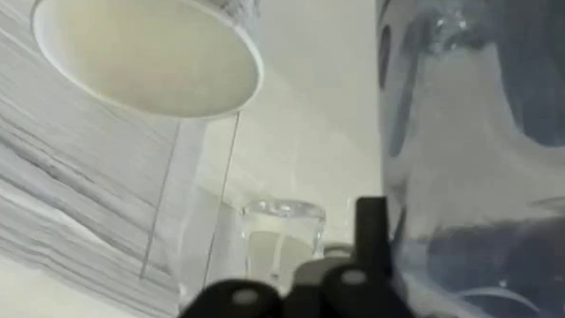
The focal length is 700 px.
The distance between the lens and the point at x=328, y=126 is 20.8 in.
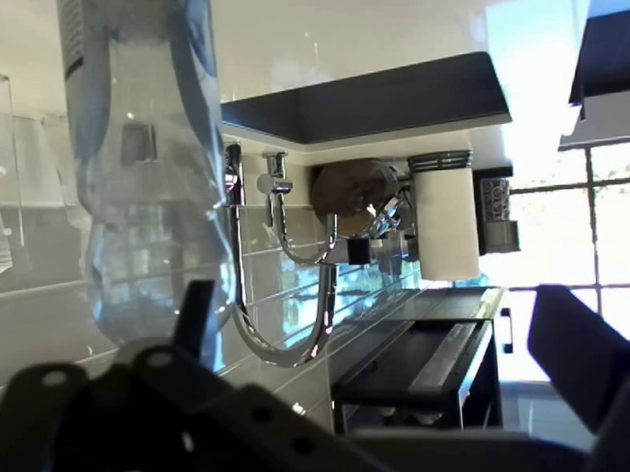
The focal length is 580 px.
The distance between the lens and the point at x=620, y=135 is 177.7 in.
